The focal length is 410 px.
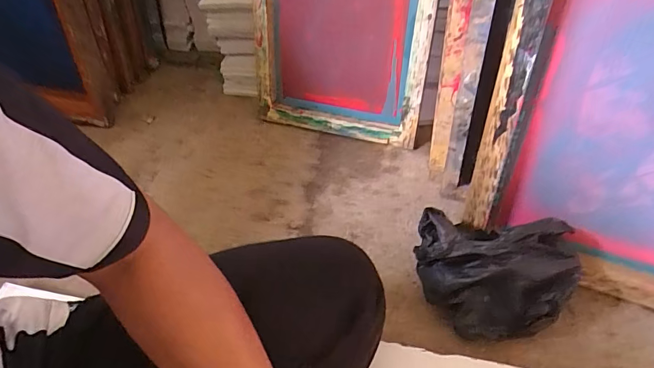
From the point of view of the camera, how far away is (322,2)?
1001 millimetres

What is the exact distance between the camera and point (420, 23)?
2.227 ft

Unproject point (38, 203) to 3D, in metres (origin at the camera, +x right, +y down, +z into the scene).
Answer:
(-0.180, 0.012, 0.255)

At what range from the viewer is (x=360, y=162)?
80.7 cm

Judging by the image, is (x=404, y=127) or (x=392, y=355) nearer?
(x=392, y=355)

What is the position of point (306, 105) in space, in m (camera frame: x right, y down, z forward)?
(-0.044, -0.170, 0.883)

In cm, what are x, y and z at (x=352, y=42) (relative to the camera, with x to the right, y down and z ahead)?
(6.7, -38.0, 109.8)

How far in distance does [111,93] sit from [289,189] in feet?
1.67

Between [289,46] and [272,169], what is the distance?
530mm

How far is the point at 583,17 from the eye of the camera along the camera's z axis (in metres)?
0.41

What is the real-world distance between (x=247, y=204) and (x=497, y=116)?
0.46 meters

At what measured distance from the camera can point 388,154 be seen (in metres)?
0.82

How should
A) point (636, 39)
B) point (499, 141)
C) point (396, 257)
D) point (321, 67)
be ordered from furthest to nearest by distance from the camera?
point (321, 67) → point (396, 257) → point (499, 141) → point (636, 39)

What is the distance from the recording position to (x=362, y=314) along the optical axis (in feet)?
1.50

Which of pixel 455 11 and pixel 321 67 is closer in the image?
pixel 455 11

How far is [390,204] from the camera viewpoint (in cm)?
73.6

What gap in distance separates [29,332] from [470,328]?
0.51 meters

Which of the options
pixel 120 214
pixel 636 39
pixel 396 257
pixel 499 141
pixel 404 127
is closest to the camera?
pixel 120 214

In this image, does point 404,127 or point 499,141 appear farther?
point 404,127

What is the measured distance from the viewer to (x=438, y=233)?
54.0cm

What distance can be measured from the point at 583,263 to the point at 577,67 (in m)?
0.28

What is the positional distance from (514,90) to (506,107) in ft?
0.09

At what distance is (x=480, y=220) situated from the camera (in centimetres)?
60.7
